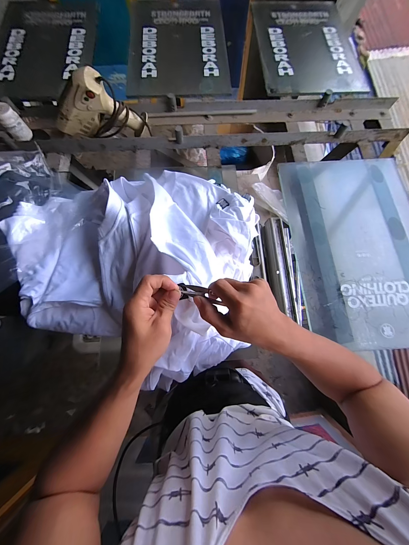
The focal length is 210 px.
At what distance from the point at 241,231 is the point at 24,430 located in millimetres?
1752

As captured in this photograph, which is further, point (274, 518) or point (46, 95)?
point (46, 95)

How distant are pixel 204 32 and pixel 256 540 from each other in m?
1.474

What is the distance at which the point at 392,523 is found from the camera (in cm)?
17.5

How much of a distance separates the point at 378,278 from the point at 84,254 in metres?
0.803

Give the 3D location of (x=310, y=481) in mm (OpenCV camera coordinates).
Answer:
(117, 230, 235)

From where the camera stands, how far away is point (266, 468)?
0.869 feet

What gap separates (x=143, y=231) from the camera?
18.66 inches

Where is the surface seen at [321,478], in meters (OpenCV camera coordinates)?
(0.130, 0.227, 0.234)

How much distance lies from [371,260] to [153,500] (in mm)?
739

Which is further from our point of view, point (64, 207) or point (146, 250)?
point (64, 207)

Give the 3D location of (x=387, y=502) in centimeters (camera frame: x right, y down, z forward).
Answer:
(16.6, 20.8, 19.2)

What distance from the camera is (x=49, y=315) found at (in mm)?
481

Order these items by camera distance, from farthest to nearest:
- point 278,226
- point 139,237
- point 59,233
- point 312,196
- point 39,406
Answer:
point 39,406, point 278,226, point 312,196, point 59,233, point 139,237

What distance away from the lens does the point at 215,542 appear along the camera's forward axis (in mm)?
192

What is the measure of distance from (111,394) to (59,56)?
4.428ft

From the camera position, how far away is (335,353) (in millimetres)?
330

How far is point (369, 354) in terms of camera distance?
1.189 m

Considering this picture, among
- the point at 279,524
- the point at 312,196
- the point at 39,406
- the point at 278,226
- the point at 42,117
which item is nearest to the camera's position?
the point at 279,524

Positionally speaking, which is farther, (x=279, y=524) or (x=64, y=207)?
(x=64, y=207)

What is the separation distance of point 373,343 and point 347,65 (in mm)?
1070

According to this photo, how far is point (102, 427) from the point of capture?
0.910 feet

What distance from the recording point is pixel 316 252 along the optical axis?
24.90 inches
